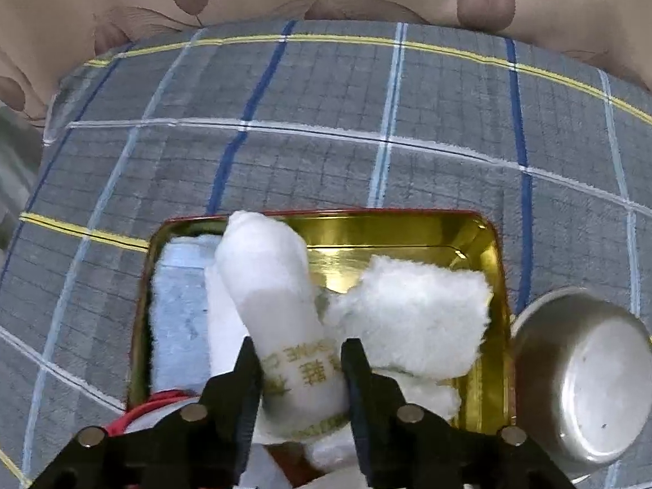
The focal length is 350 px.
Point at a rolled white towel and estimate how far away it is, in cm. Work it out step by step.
Position in the image: (276, 311)
Edges: (248, 334), (321, 310)
Apparent size = √((321 - 248)² + (334 - 310)²) = 77 px
True size ≈ 2.9 cm
Depth = focal length · true size / apparent size = 350 · 2.9 / 77 = 13.2 cm
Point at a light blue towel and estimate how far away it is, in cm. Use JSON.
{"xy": [183, 311], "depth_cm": 15.8}
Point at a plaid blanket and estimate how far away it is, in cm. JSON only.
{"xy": [364, 119], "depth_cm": 23.2}
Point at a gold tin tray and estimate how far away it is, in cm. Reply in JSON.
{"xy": [487, 238], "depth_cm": 14.5}
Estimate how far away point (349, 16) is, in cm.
27.2
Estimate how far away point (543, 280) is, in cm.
17.6
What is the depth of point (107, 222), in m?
0.24
